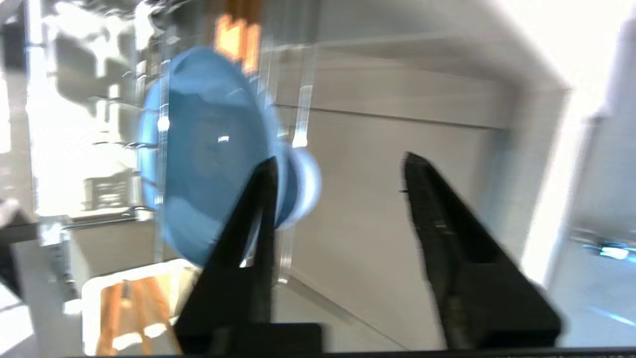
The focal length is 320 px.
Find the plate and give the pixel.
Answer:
(208, 159)

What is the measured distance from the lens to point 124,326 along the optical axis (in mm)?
327
